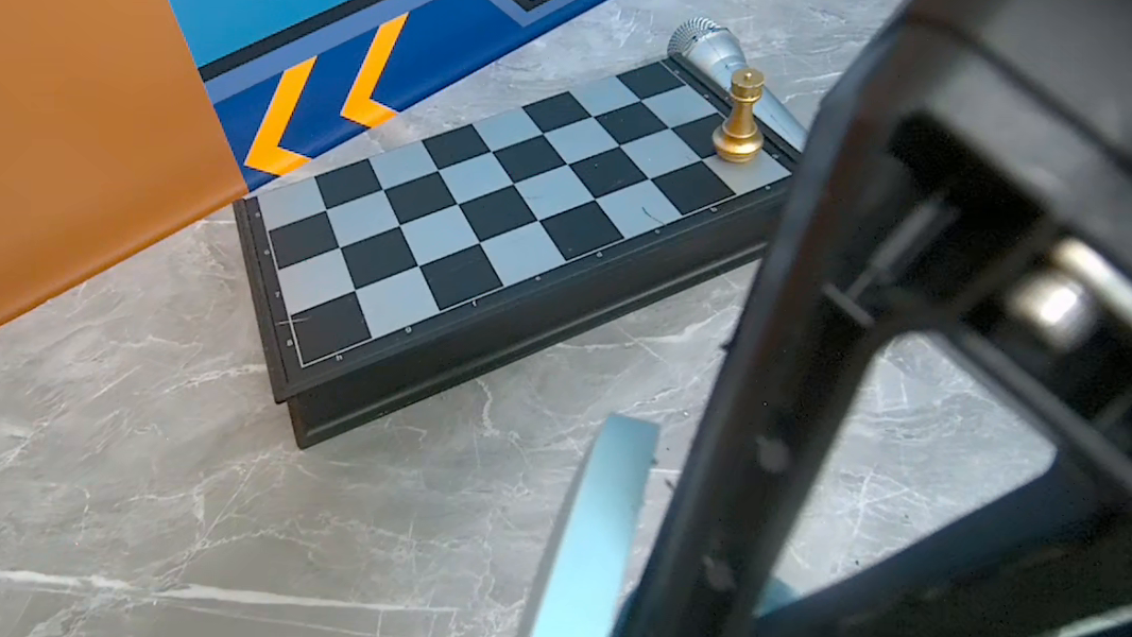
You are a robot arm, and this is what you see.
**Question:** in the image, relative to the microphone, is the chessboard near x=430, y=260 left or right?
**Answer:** Left.

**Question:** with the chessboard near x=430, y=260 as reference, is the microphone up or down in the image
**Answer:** Up.

